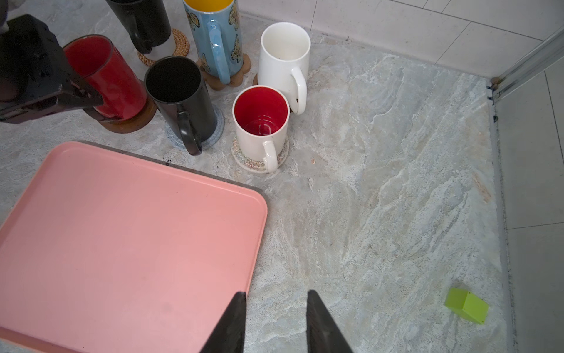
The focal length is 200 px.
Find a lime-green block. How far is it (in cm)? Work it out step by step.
Pixel: (465, 305)
Endpoints: (462, 318), (472, 293)
Apparent size = sqrt((472 - 462)^2 + (318 - 293)^2) = 27 px
Actual size: about 3.7 cm
Depth = focal length * actual size / apparent size = 200 * 3.7 / 27 = 27.4 cm
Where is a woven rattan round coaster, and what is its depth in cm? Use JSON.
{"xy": [181, 43], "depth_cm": 43.5}
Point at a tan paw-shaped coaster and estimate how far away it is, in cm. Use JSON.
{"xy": [238, 76], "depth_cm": 41.0}
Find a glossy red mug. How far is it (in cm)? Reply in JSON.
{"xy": [103, 76], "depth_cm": 28.4}
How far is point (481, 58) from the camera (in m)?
0.445
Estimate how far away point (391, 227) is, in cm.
33.8
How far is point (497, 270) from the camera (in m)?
0.325
